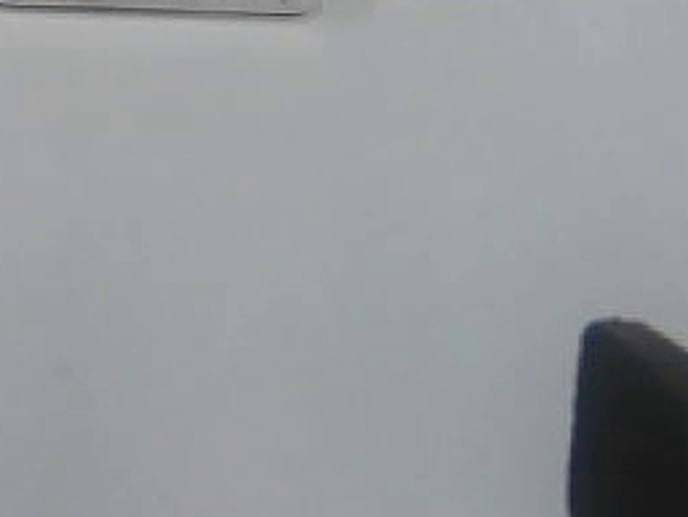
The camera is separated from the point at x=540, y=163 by 44.3cm.
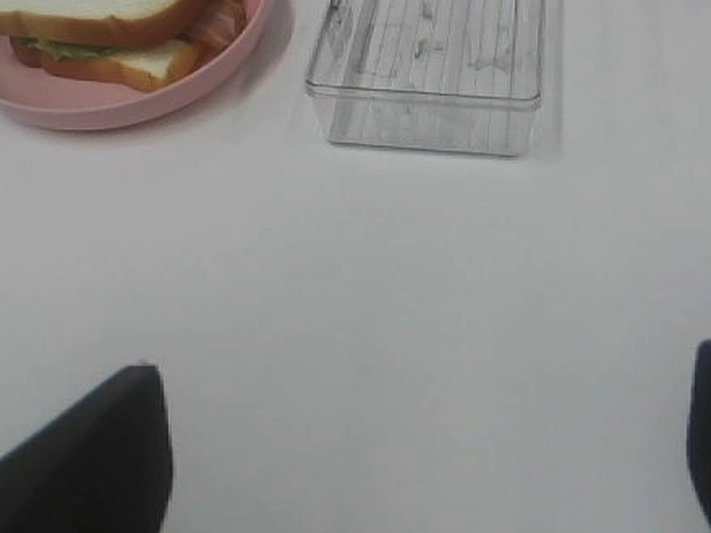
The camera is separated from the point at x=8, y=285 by 44.1cm.
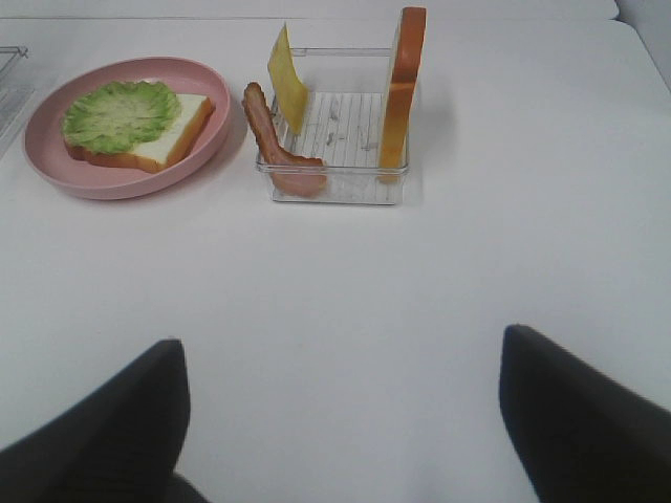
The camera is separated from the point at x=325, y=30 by 67.6cm.
